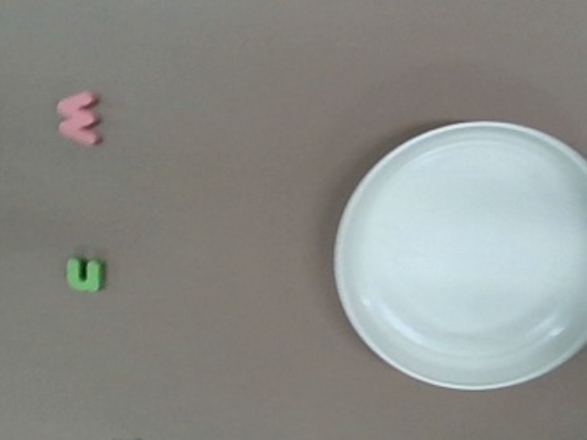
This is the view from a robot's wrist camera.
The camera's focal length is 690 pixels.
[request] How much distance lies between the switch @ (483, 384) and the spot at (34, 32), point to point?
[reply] No switch in view, so I can't say.
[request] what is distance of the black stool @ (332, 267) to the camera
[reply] I can't see the black stool here.
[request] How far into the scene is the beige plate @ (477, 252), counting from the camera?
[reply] Estimated at 48.2 centimeters.
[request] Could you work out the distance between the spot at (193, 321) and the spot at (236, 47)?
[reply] I'd say 20.7 centimeters.
